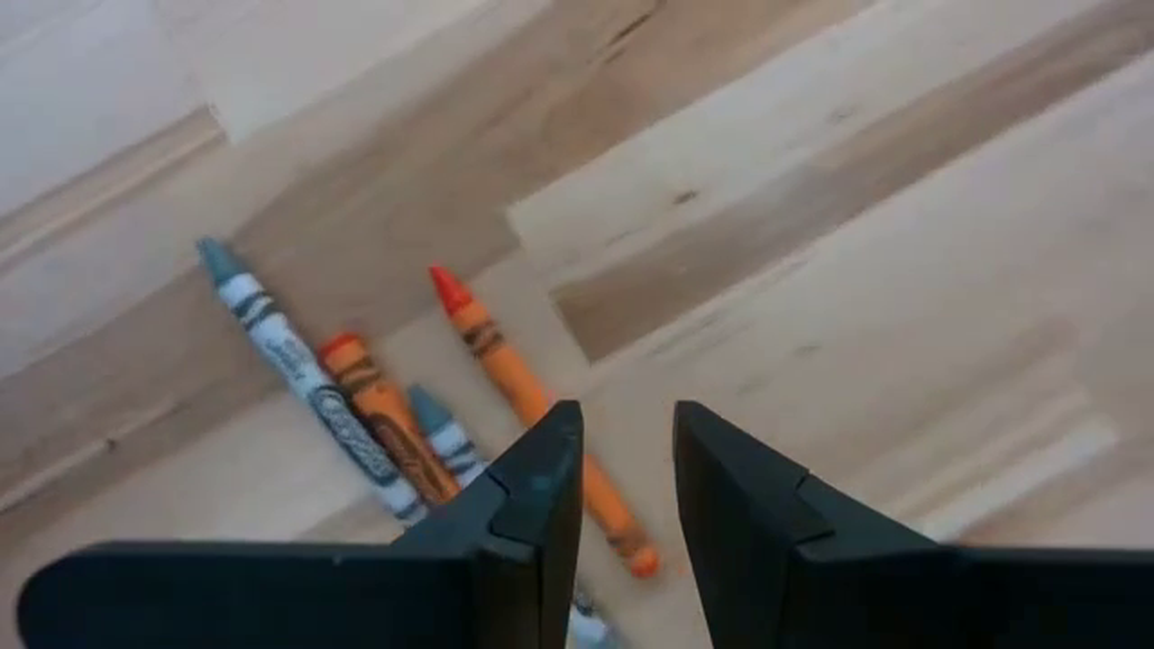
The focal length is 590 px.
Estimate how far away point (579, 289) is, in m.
0.143
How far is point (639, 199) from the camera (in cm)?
14.2
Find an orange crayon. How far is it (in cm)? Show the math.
Position in the image: (379, 397)
Opposite edges: (371, 432), (408, 407)
Span in pixels = sqrt((408 - 371)^2 + (432 - 407)^2) = 45 px
Physical span ≈ 1.0 cm
Depth = focal length * physical span / span in pixels = 590 * 1.0 / 45 = 13.1 cm
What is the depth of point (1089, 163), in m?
0.147
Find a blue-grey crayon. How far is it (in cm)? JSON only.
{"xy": [274, 336], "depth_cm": 13.5}
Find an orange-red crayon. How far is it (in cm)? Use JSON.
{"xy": [502, 363], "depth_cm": 14.3}
